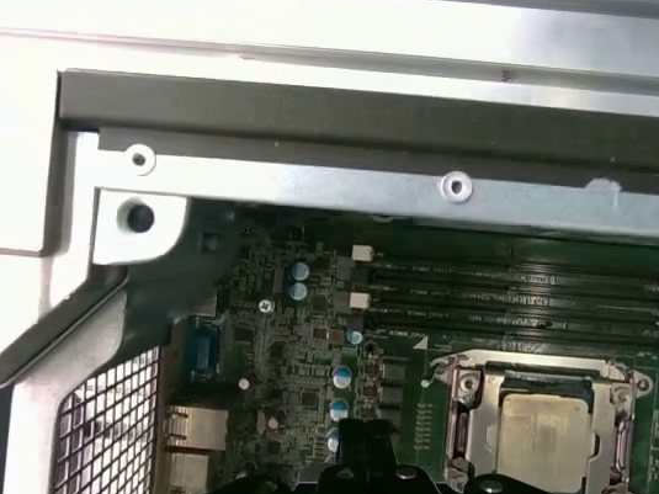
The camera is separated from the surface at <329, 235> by 225 mm.
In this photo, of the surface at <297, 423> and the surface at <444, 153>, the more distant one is the surface at <297, 423>.
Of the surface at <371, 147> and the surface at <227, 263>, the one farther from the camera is the surface at <227, 263>.
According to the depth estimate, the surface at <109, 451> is 150 mm from the camera.
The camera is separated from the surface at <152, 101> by 76 mm.
